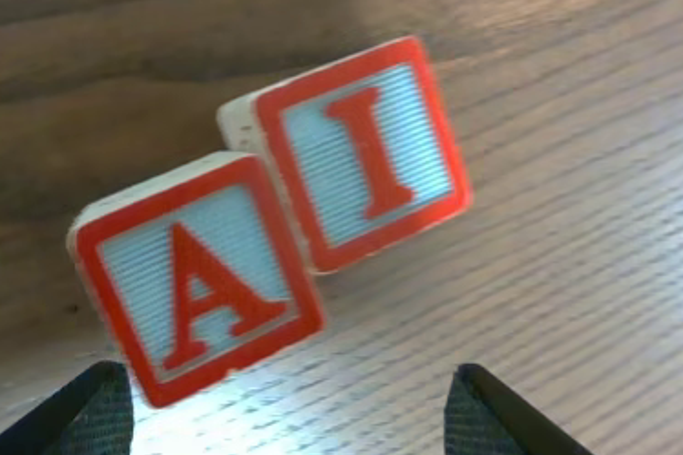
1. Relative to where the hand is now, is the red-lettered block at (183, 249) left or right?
left
